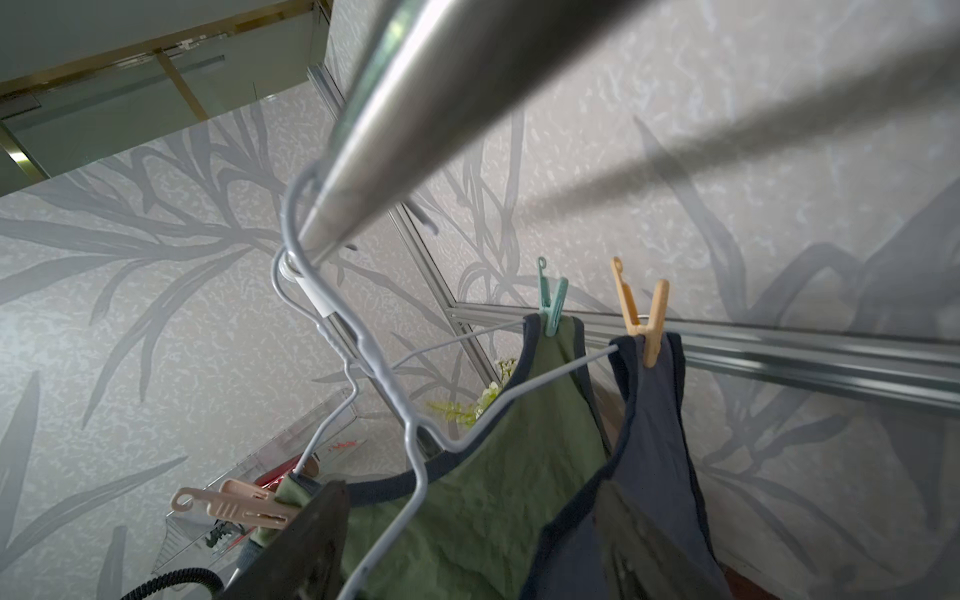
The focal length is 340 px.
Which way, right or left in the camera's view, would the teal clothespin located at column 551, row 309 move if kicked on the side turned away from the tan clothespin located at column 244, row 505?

Left.

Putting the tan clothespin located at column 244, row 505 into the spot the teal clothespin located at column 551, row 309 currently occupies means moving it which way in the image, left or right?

Right.

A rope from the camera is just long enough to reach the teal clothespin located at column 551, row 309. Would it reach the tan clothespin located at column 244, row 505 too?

Yes.

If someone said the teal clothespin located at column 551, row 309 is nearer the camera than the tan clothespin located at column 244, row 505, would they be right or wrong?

Wrong.

